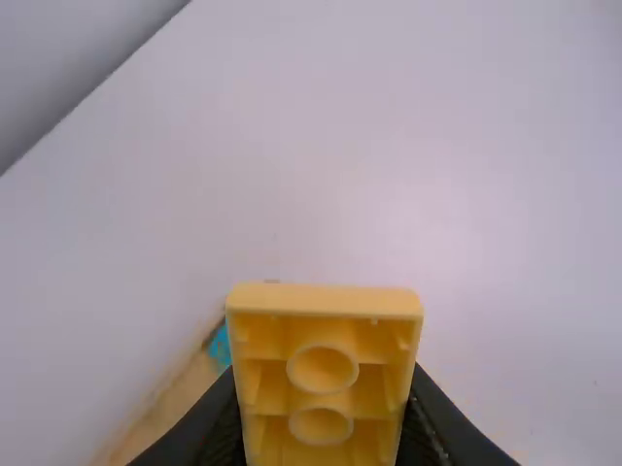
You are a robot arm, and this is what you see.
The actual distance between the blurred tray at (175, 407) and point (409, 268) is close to 7.5 in.
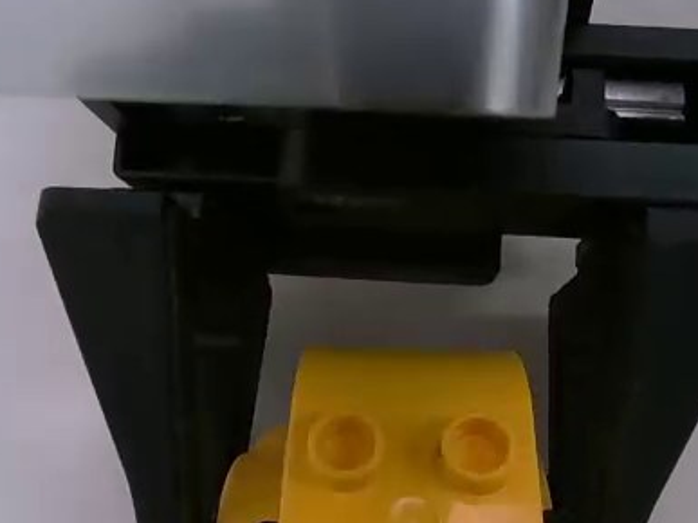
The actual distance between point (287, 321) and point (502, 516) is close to 3.7 in.
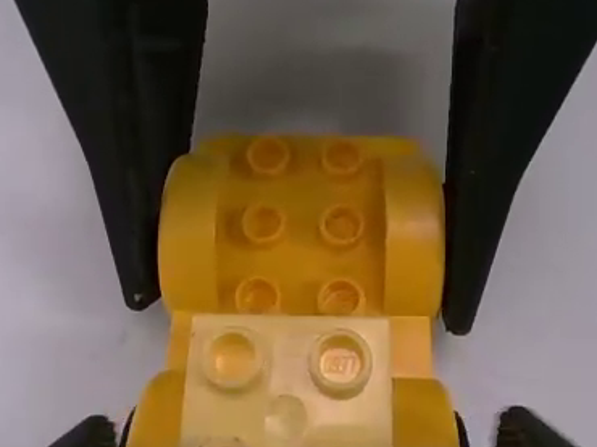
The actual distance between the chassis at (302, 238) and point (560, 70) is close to 2.3 in.
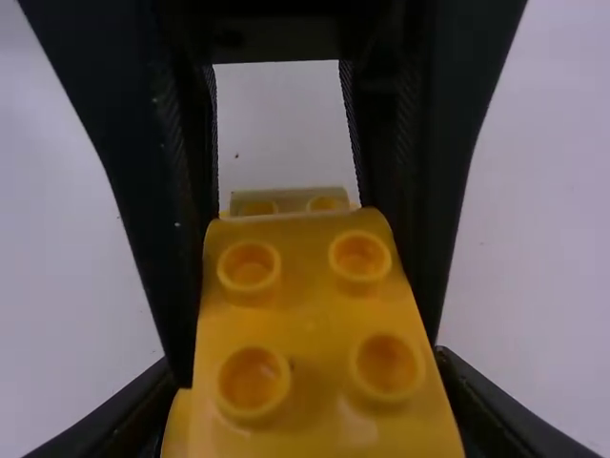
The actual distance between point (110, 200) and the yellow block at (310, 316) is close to 4.9 in.
